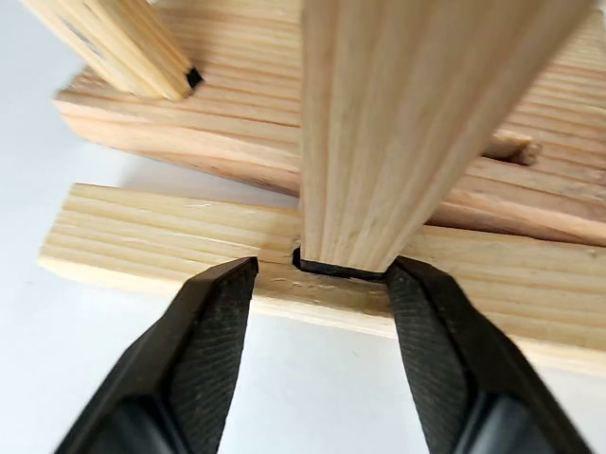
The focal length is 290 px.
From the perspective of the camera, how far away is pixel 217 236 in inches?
4.25

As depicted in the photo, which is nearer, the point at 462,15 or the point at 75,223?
the point at 462,15

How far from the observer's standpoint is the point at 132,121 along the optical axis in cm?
12.9

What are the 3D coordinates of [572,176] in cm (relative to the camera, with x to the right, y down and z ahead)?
(9.4, -2.5, 10.3)

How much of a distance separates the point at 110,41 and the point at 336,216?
11.6 cm

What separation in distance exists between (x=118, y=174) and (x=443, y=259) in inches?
6.12

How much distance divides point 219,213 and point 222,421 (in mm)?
71

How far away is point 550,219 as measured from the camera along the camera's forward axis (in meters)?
0.10

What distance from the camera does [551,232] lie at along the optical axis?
10.0 centimetres

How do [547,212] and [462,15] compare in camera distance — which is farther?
[547,212]

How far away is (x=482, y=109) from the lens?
4.2cm

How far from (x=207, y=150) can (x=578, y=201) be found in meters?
0.14

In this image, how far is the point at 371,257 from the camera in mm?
82

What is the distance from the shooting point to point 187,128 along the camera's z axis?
0.12 meters

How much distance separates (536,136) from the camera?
4.36 inches

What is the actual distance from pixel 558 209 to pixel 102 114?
0.623 ft

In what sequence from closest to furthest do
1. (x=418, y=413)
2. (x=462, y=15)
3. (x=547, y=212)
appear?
(x=462, y=15) < (x=418, y=413) < (x=547, y=212)

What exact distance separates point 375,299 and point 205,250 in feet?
0.21

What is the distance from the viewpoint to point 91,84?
0.14m

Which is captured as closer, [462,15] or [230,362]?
[462,15]

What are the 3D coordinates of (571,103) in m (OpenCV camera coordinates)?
(0.108, -0.059, 0.117)

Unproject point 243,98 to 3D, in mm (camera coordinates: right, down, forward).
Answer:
(-29, -64, 126)

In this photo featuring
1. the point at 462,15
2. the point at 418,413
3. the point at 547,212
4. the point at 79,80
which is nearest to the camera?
the point at 462,15
